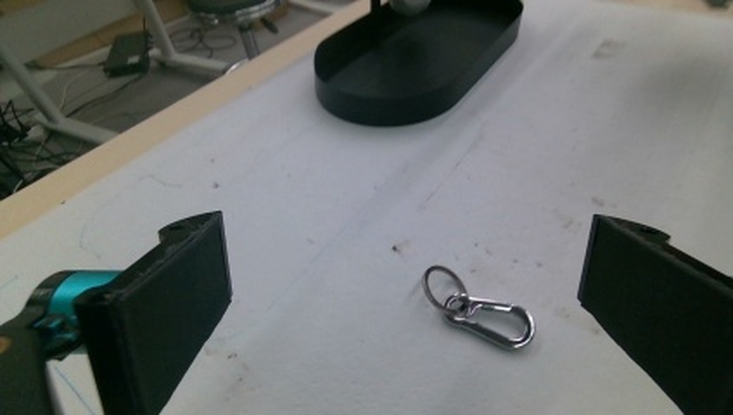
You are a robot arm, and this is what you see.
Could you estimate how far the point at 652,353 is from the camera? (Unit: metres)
0.070
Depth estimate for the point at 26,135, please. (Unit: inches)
60.0
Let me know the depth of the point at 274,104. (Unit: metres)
0.374
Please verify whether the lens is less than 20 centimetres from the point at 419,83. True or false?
false
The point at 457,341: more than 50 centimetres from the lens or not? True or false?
false
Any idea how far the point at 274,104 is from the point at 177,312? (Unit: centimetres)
33.3
